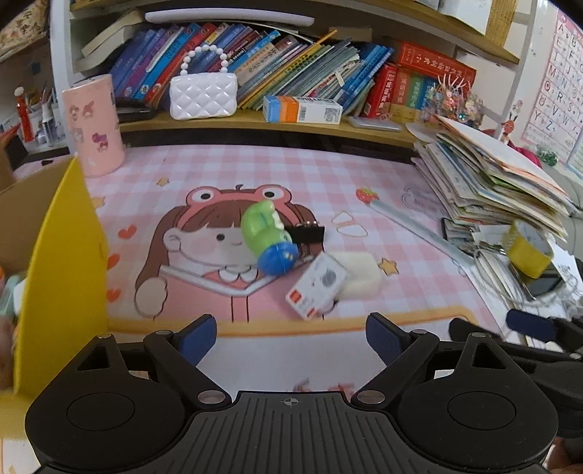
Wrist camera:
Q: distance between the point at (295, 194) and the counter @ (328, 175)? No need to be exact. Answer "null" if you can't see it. I'd say 87 millimeters.
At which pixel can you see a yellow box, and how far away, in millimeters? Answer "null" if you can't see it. (65, 276), 144 millimeters
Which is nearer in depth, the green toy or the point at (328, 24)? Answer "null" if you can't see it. Closer: the green toy
